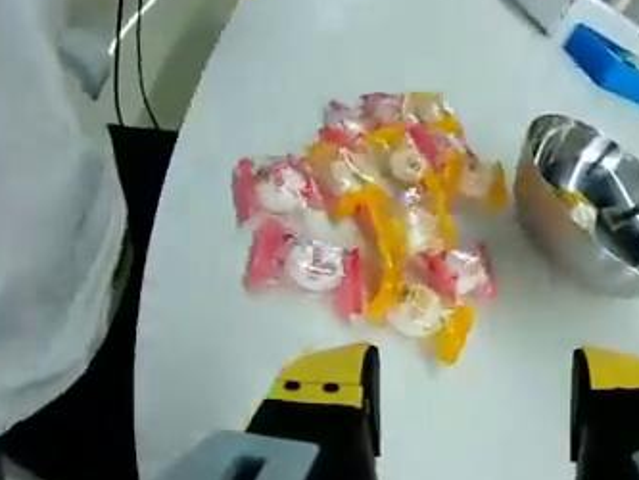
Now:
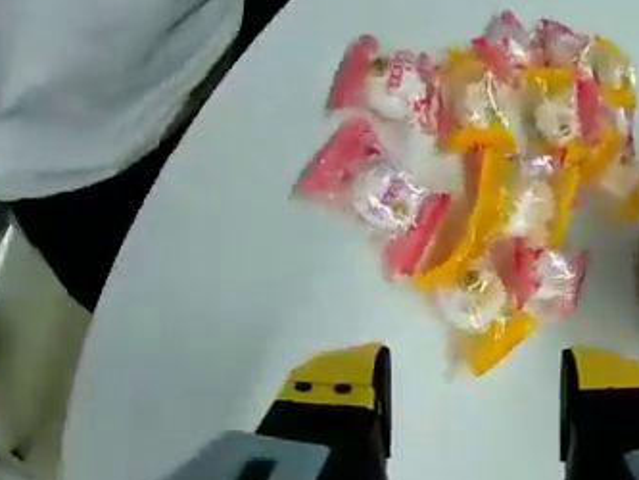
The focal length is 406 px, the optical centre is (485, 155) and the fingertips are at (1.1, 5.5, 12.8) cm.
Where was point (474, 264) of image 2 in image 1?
[401, 284]
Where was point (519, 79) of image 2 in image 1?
[364, 146]
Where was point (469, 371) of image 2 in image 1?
[442, 363]
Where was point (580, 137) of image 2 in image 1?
[429, 167]
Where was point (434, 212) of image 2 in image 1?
[352, 263]
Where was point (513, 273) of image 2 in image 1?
[433, 277]
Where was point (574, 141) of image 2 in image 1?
[426, 171]
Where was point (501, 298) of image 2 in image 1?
[436, 297]
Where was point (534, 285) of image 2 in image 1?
[453, 278]
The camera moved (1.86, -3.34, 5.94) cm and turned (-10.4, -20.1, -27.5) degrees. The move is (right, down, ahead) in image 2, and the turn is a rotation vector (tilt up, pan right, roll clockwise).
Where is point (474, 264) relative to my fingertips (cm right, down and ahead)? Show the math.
Same point in image 1: (401, 284)
Lens distortion: small
Without the rotation = (401, 284) rotated by (10.4, 20.1, 27.5) degrees = (510, 189)
Disparity in y = 189 − 264 = -75 px
Pixels from centre = 189 − 155 = 34 px
Depth = (focal length × move down − pixels from centre × move ahead) ÷ disparity = (406 × (-3.34) − 34 × 5.94) ÷ (-75) = (-1356.04 − 201.96) ÷ (-75) = -1558 ÷ (-75) = 20.8 cm
Right of the camera = (x − centre x) × depth ÷ focal length = (474 − 485) × 20.8 ÷ 406 = -0.6 cm
Down from the camera = (y − centre y) × depth ÷ focal length = (264 − 155) × 20.8 ÷ 406 = 5.6 cm
Offset = (right, down, depth) − fingertips = (-0.6, 5.6, 20.8) − (1.1, 5.5, 12.8) = (-1.7, 0.1, 8.0) cm
Between the fingers? no
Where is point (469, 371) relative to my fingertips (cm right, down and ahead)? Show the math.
Same point in image 1: (442, 363)
Lens distortion: noticeable, but triangulation still works here
Without the rotation = (442, 363) rotated by (10.4, 20.1, 27.5) degrees = (511, 270)
Disparity in y = 270 − 371 = -101 px
Pixels from centre = 270 − 155 = 115 px
Depth = (focal length × move down − pixels from centre × move ahead) ÷ disparity = (406 × (-3.34) − 115 × 5.94) ÷ (-101) = (-1356.04 − 683.1) ÷ (-101) = -2039.14 ÷ (-101) = 20.2 cm
Right of the camera ≈ -0.9 cm
Down from the camera ≈ 12.0 cm
Offset = (right, down, depth) − fingertips = (-0.9, 12.0, 20.2) − (1.1, 5.5, 12.8) = (-2.0, 6.5, 7.4) cm
Between the fingers? no
